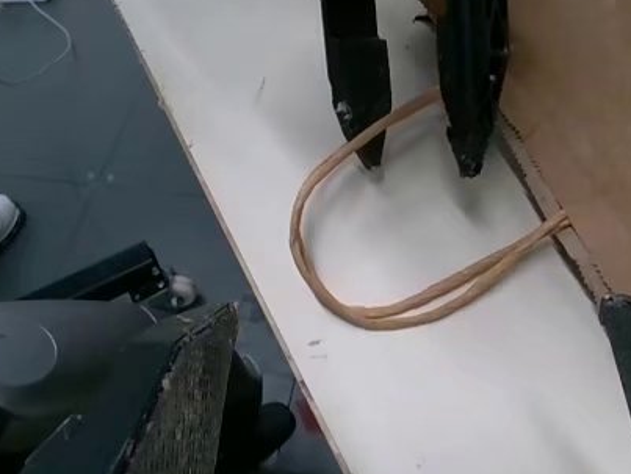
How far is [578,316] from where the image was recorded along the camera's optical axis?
207mm

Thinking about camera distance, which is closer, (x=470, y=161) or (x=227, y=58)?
(x=470, y=161)

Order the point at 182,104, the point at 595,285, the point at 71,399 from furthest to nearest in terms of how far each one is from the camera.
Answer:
1. the point at 71,399
2. the point at 182,104
3. the point at 595,285

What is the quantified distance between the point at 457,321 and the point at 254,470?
0.758 meters

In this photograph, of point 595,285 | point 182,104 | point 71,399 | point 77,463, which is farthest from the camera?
point 71,399

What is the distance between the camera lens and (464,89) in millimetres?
211

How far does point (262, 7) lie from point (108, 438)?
291 millimetres

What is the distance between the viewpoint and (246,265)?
23.6 cm

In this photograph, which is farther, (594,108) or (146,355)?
(594,108)

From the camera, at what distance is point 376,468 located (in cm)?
19.2

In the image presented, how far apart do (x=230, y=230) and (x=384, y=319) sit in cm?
7.1

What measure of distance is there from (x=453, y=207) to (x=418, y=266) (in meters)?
0.029

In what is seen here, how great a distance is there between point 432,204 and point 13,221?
1.099 m

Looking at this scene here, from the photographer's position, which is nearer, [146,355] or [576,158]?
[146,355]

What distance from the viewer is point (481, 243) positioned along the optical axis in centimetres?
22.7

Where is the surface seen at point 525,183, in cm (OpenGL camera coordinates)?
(8.2, 2.1, -23.7)

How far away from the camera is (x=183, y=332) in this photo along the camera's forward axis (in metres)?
0.084

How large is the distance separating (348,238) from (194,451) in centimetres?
16.0

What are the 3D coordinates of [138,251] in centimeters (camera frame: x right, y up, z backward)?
(-26.9, -2.3, -96.5)

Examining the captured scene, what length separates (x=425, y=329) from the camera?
0.214 m

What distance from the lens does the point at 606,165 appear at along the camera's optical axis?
0.220 metres

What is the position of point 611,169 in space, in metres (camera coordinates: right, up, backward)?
(0.107, 0.024, -0.218)

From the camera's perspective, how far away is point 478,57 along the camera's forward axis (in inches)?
8.14
